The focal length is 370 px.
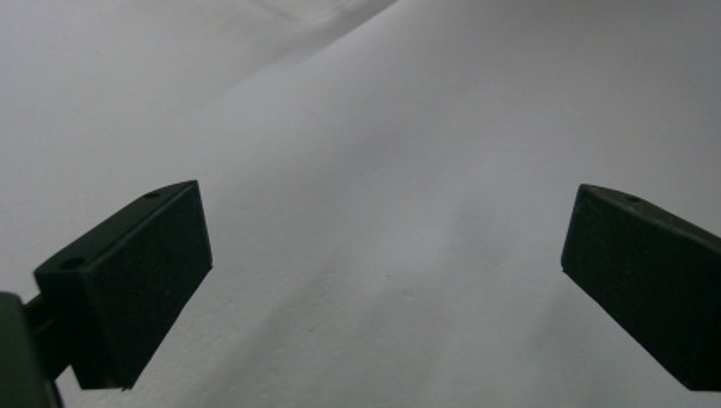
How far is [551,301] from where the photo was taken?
0.128 metres

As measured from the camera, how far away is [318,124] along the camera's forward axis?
177mm

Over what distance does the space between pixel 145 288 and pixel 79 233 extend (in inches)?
4.31

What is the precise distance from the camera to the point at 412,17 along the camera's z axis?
22.2 centimetres

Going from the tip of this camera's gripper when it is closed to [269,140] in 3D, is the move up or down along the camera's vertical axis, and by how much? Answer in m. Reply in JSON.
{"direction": "up", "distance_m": 0.032}

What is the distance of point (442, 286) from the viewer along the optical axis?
0.435ft

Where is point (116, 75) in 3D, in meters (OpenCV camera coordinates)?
(-0.135, -0.071, 0.203)

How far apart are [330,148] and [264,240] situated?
52 millimetres

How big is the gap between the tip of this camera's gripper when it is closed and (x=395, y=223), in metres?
0.036

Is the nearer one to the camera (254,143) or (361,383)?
(361,383)

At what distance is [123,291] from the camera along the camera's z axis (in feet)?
0.209

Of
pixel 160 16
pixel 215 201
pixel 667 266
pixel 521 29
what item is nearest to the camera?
pixel 667 266

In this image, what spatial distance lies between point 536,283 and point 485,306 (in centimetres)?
2.1

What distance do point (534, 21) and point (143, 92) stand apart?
0.225 metres

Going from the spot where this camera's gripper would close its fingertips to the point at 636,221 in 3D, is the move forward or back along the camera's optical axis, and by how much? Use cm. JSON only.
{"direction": "back", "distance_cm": 4.9}

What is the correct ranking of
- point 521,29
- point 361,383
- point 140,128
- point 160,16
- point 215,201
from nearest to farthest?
point 361,383, point 215,201, point 140,128, point 521,29, point 160,16

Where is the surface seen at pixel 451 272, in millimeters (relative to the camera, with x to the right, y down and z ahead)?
(33, 25, 135)

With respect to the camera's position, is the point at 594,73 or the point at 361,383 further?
the point at 594,73

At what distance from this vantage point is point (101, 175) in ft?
0.541

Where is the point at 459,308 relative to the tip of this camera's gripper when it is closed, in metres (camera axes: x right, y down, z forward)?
(0.025, 0.034, 0.017)

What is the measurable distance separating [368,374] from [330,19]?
0.653 ft

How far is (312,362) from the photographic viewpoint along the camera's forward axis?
0.120 meters

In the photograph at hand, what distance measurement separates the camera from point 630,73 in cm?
19.1

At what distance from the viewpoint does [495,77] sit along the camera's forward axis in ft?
0.628

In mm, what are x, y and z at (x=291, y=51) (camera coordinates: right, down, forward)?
(-39, -87, 209)

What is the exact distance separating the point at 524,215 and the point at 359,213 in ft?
0.216

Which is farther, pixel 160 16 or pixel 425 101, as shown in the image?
pixel 160 16
